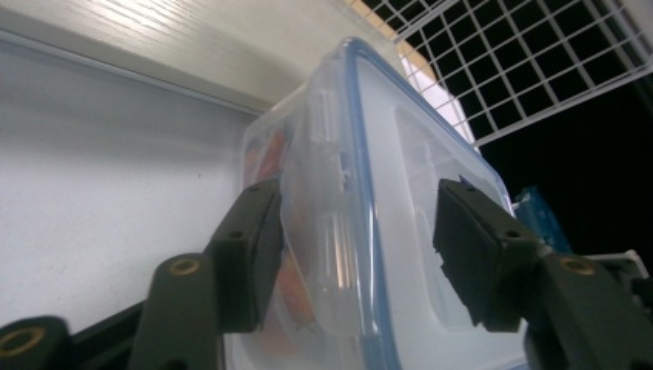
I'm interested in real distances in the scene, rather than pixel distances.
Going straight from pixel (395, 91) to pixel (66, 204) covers one hundred twenty-one millimetres.
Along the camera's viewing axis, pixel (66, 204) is ninety-eight millimetres out.
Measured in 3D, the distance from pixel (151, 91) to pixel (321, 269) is one hundred four millimetres.
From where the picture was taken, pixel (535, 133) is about one thousand one hundred forty-five millimetres away.
